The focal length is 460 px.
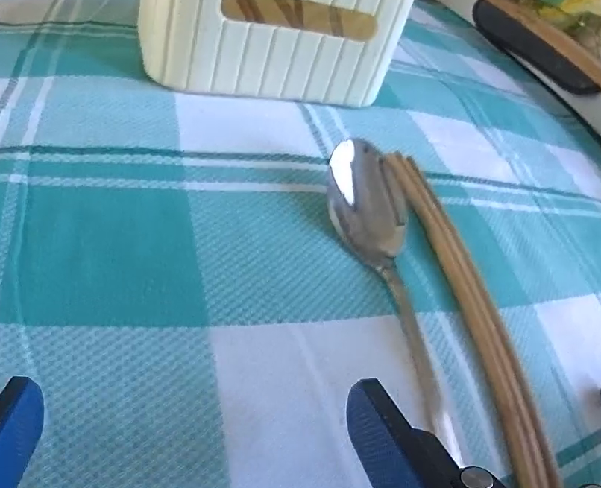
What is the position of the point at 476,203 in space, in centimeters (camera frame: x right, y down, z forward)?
(11.0, -2.5, 26.9)

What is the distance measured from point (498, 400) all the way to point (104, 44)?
1.014 feet

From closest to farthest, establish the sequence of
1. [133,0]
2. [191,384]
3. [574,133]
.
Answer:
1. [191,384]
2. [133,0]
3. [574,133]

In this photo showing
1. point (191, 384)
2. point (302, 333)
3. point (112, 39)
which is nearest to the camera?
point (191, 384)

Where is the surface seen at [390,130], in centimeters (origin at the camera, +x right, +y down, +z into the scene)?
(6.2, -7.4, 29.6)

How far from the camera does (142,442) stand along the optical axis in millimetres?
116

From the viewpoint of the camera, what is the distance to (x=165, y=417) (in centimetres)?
12.4

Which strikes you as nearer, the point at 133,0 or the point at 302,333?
the point at 302,333

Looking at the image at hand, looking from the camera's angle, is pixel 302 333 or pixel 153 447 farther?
pixel 302 333

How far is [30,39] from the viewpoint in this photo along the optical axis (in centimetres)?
25.6

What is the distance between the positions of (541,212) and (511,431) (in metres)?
0.189

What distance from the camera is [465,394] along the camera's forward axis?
6.52 inches

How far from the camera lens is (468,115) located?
36.9cm

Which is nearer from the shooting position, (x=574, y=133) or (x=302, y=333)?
(x=302, y=333)

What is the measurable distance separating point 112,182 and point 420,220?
0.495 feet

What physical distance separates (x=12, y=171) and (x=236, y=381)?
5.19 inches

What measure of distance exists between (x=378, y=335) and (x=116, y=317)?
0.096 meters

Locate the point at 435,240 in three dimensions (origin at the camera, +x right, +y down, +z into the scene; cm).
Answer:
(6.8, -0.2, 22.3)

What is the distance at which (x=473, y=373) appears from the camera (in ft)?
0.575

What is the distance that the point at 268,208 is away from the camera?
20.3cm

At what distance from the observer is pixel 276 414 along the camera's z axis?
137 millimetres

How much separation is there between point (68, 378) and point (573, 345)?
9.33 inches

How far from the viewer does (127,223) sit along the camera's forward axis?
170 millimetres
